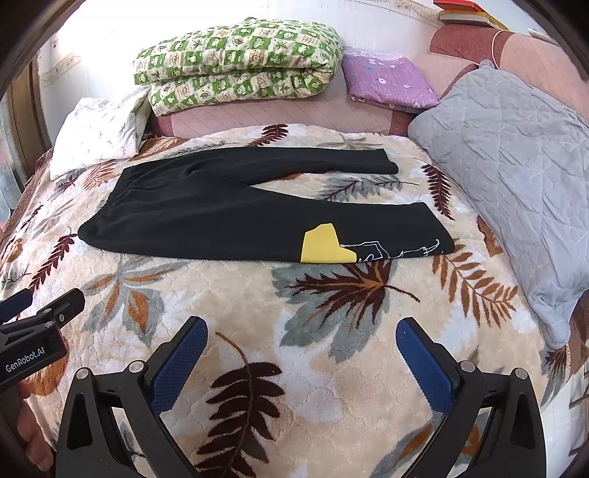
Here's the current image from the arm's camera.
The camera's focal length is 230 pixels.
<question>In terms of depth, which comes first from the camera: the purple folded cloth at 387,79 or pixel 274,237?</question>
<answer>pixel 274,237</answer>
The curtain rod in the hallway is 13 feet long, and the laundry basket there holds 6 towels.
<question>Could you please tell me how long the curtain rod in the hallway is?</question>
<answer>13 feet</answer>
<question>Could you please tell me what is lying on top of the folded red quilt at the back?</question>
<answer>The folded quilt at the back is green and white rather than red, and nothing is lying on top of it.</answer>
<question>Tell me if the folded green checked quilt at 239,62 is farther away than the leaf-patterned blanket at 331,313. Answer yes or no.</question>
<answer>yes</answer>
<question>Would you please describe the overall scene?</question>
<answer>A garment is laid out flat on a bed-like surface covered with a leaf-print blanket. Folded bedding and pillows are arranged around the back and sides. Two gripper jaws with blue pads reach in from the bottom of the view.</answer>
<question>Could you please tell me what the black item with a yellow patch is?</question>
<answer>A pair of pants</answer>
